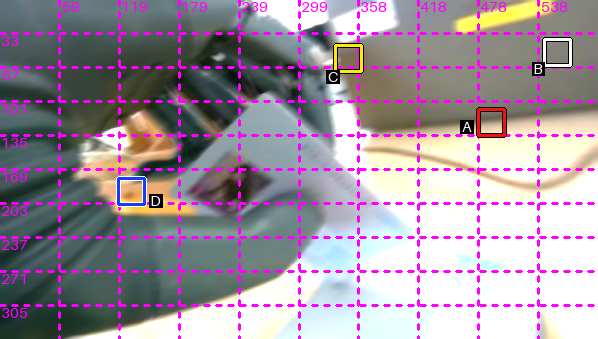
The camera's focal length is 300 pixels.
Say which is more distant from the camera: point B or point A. The more distant is point A.
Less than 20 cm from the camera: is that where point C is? No
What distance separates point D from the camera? Maybe 26.3 cm.
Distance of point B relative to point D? The distance is about 42.0 cm.
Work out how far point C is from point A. I'd say 18.9 cm.
